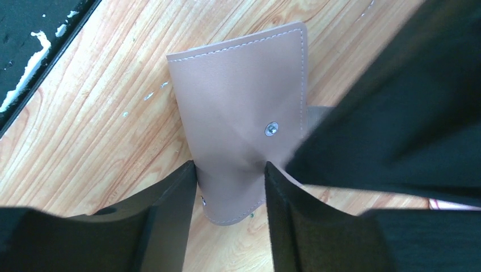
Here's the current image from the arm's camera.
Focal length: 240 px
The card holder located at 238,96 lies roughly 4.3 centimetres from the fingertips.
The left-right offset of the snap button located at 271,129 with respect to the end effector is 2.8 centimetres right.
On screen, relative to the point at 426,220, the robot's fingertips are higher.
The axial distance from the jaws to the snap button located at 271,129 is 2.4 centimetres.
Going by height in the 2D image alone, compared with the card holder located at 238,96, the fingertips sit lower.
